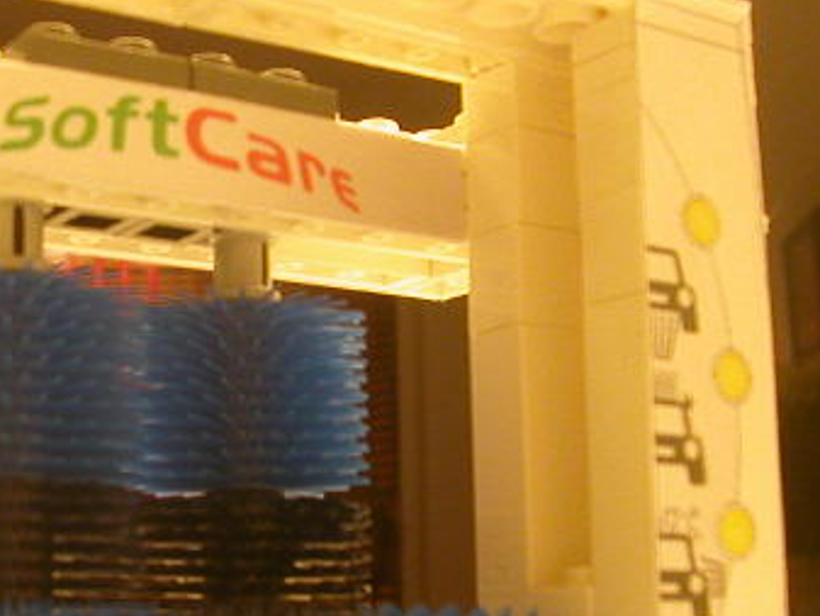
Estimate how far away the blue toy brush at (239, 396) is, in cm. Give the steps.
Edge pixels: (143, 395), (368, 395)
Physical size across the line of sight: about 2.2 cm
Apparent size = 368 - 143 = 225 px
Focal length: about 1660 px
Depth = focal length * physical size / apparent size = 1660 * 2.2 / 225 = 16.2 cm
